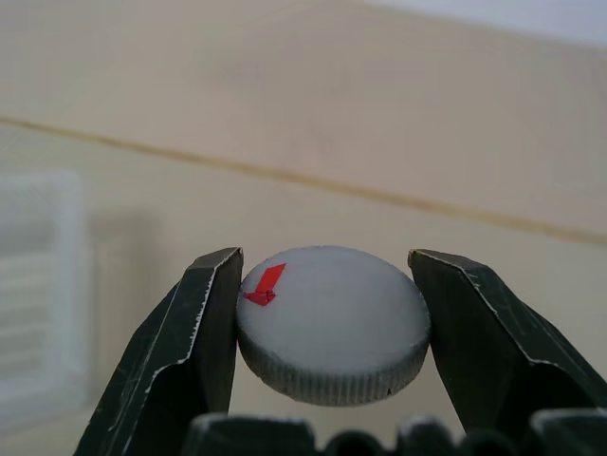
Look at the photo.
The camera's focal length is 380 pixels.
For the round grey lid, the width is 43 mm.
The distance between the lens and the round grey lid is 81 mm.
